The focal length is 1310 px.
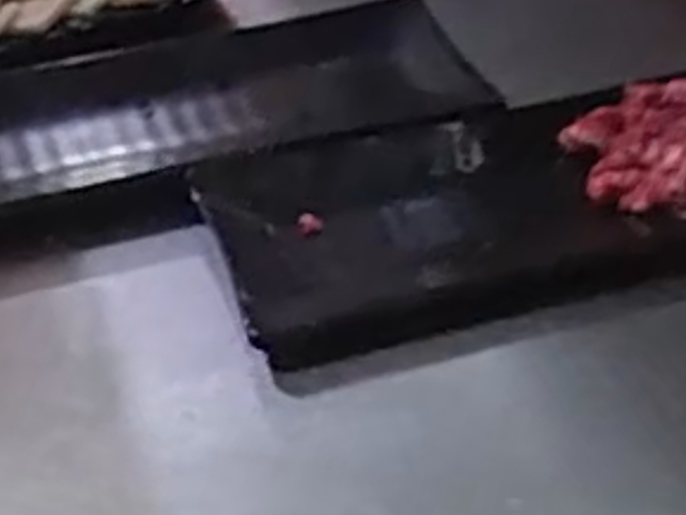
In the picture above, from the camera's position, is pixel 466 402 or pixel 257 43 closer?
pixel 466 402

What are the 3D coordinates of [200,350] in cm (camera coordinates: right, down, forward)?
(-5.9, 3.8, 54.5)

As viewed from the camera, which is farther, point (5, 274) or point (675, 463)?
point (5, 274)

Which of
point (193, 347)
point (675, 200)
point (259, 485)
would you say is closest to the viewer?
point (259, 485)

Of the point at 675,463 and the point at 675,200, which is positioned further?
the point at 675,200

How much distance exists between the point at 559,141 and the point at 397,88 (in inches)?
3.55

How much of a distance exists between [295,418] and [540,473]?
9.9cm

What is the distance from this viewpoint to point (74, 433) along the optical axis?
0.514m

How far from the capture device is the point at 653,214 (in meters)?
0.600

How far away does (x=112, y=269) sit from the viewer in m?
0.588

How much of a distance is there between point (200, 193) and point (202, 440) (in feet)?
0.438

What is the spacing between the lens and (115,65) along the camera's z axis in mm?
718

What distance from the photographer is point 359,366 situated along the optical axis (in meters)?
0.545

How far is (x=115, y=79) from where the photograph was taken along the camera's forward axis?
712 mm

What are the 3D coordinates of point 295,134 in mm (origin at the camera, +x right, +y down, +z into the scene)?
(-24, -61, 653)

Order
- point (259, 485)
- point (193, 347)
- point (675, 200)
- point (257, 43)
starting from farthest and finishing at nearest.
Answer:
1. point (257, 43)
2. point (675, 200)
3. point (193, 347)
4. point (259, 485)

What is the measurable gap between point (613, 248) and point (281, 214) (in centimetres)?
15.0

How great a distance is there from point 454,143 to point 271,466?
21.2 cm

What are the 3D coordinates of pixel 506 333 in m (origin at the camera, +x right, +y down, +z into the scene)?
(0.069, 0.032, 0.554)

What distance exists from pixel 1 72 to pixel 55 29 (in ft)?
0.165

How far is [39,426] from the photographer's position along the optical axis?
522 mm

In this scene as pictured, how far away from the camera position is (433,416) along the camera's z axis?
517 mm

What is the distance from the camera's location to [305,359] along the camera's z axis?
538mm
